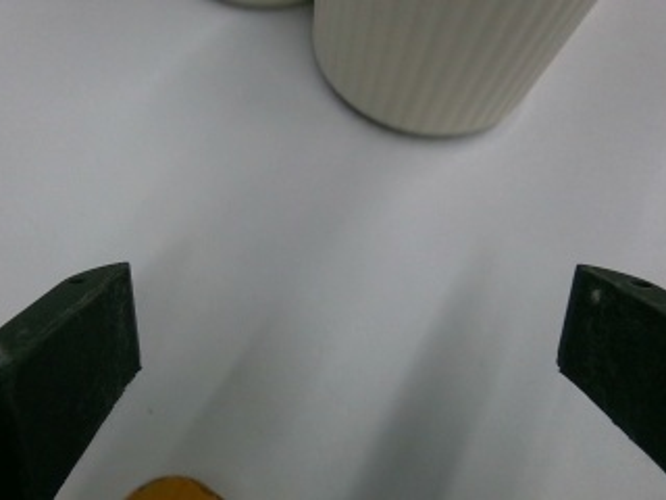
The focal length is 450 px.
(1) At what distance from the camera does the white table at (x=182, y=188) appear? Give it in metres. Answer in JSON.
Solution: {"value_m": 0.147}
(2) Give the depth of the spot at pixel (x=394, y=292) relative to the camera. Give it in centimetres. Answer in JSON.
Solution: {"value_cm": 14.1}
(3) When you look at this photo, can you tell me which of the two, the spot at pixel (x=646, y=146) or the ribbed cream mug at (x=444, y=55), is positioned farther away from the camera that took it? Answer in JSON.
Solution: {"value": "spot at pixel (x=646, y=146)"}
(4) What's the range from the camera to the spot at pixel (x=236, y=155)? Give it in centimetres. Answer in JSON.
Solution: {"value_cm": 15.5}
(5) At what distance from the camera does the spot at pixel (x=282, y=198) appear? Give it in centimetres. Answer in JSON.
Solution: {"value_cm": 15.0}
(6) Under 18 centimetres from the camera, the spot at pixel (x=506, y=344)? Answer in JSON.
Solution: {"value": true}
